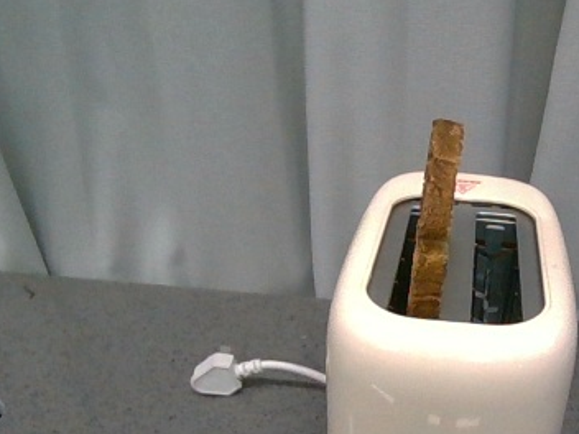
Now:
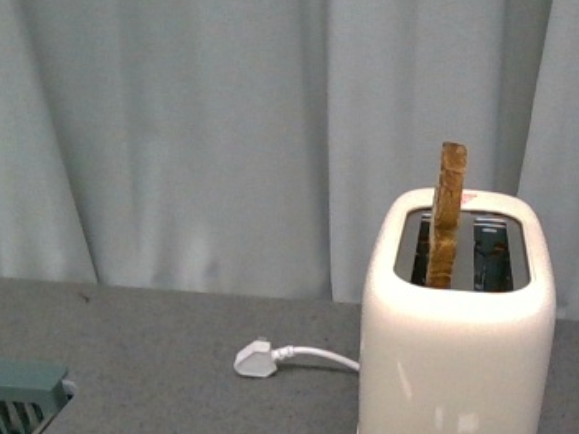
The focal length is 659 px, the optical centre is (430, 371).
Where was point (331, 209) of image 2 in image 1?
[311, 192]
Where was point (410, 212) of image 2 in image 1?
[396, 205]
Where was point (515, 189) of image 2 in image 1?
[528, 174]
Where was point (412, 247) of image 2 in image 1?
[396, 251]
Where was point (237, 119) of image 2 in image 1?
[197, 83]
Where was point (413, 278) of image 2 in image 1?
[393, 300]
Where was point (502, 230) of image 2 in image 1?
[511, 228]
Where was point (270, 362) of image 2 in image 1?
[233, 378]
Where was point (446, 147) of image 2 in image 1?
[437, 126]
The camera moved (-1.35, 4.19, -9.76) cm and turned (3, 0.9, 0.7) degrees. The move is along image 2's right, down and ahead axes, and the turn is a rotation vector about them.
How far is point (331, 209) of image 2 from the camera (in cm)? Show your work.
Match in image 1: (311, 192)
Lens distortion: small
Without the rotation = (311, 192) rotated by (-3, -0.9, -0.7) degrees = (300, 230)
Shift in x = 300 - 331 = -31 px
Pixels from centre = 300 - 430 = -130 px
Depth = (focal length * move right - pixels from centre * move ahead) / shift = (659 * (-1.35) - (-130) * (-9.76)) / (-31) = (-889.65 - 1268.8) / (-31) = -2158.45 / (-31) = 69.6 cm
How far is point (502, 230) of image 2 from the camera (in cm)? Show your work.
Match in image 1: (511, 228)
Lens distortion: small
Without the rotation = (511, 228) rotated by (-3, -0.9, -0.7) degrees = (498, 263)
Shift in y = 263 - 230 = 33 px
Pixels from centre = 263 - 371 = -108 px
Depth = (focal length * move down - pixels from centre * move ahead) / shift = (659 * 4.19 - (-108) * (-9.76)) / 33 = (2761.21 - 1054.08) / 33 = 1707.13 / 33 = 51.7 cm
